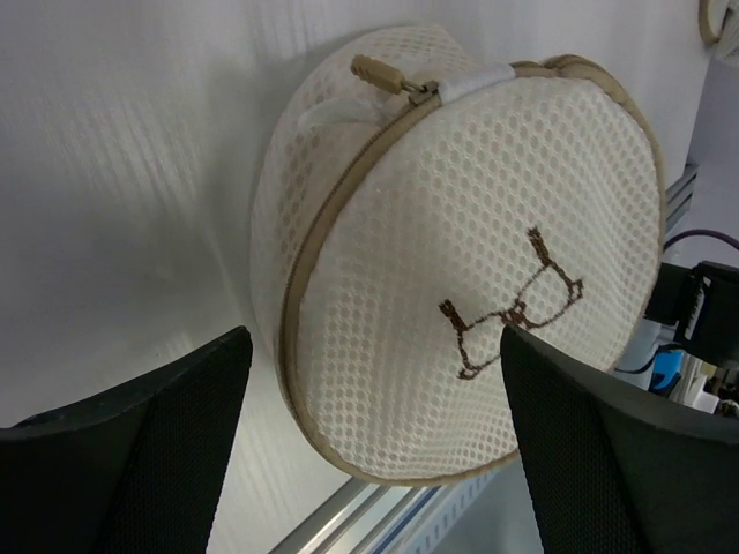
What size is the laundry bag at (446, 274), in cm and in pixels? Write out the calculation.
Physical size ≈ 15.2 cm
Edges: (402, 482), (492, 66)
Size in the image = √((492 − 402)² + (482 − 66)²) = 426 px
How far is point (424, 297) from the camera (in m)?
0.14
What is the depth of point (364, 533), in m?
0.28
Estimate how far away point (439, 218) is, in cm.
13.5
